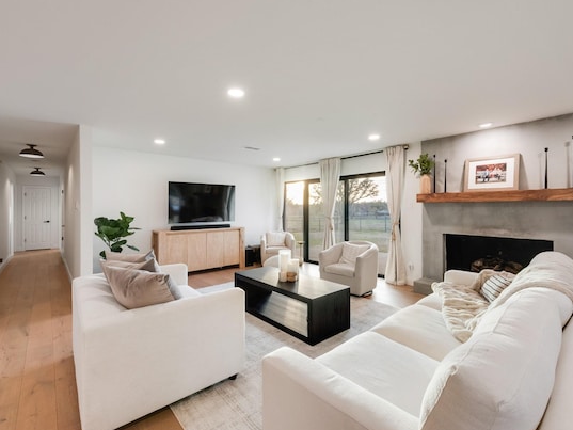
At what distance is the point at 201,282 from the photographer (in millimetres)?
4788

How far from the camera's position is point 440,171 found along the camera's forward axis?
4.13 meters

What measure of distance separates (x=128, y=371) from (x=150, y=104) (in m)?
2.45

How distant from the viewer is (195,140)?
437 cm

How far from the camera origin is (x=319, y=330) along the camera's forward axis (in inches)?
103

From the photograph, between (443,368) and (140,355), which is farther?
(140,355)

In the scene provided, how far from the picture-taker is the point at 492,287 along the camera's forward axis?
2087 millimetres

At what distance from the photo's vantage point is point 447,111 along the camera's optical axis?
3.01 meters

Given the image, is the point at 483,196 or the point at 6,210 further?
the point at 6,210

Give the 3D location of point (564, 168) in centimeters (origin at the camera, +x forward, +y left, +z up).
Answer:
(315, -319, 54)

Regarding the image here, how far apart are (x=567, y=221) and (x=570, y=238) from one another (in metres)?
0.19

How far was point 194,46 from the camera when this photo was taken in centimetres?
186

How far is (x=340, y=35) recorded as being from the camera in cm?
173

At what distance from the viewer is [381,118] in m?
3.30

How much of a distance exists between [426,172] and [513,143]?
1050mm

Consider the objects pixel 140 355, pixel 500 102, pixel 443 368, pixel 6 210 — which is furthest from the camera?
pixel 6 210

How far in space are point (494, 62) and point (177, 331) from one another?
2857mm

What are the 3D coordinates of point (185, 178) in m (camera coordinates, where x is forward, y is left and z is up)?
(5.83, 2.10, 0.76)

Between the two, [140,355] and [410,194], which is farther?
[410,194]

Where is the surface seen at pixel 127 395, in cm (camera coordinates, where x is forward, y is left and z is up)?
(158, 88, -100)

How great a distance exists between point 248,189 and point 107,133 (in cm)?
327

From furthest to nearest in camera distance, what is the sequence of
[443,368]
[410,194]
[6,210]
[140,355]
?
[6,210] > [410,194] > [140,355] > [443,368]

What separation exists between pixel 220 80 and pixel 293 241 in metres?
4.15
